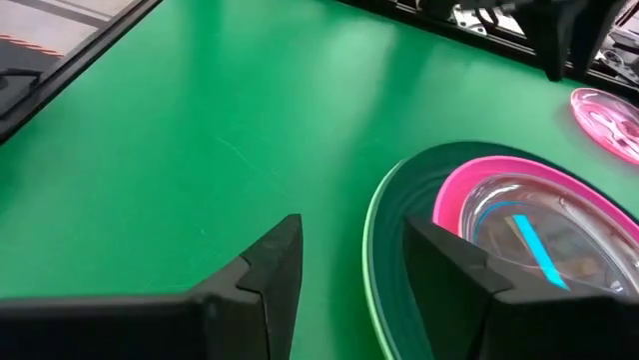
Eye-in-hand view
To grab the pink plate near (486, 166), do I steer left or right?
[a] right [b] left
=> a
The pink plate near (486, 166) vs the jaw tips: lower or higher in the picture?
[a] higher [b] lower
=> a
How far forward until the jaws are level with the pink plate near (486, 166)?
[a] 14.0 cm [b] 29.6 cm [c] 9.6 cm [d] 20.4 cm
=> a
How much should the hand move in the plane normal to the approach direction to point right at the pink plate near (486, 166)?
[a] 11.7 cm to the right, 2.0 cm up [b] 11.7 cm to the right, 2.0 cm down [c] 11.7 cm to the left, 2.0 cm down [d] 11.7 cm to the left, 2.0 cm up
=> b
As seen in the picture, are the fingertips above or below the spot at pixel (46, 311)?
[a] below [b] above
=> b
